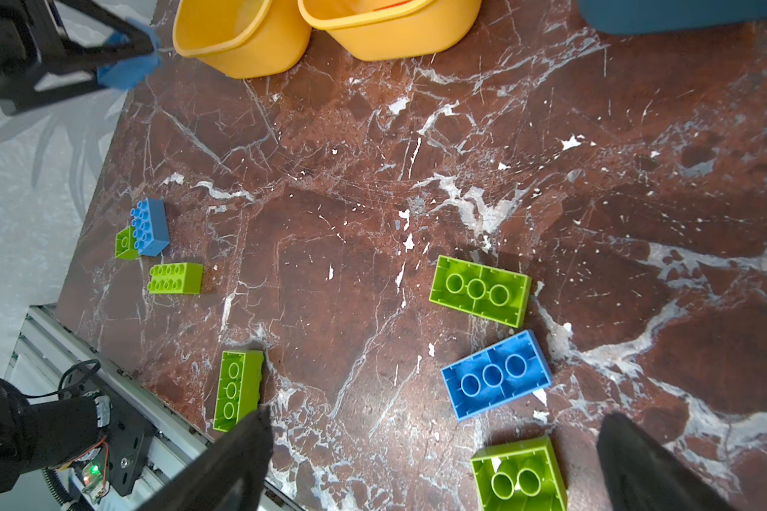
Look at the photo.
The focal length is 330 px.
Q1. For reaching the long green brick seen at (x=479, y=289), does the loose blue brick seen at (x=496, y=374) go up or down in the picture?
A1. up

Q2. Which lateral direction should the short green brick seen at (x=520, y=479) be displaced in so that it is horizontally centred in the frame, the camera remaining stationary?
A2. left

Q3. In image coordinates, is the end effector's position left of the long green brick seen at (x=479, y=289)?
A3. yes

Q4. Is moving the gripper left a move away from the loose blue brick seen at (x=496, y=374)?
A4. yes

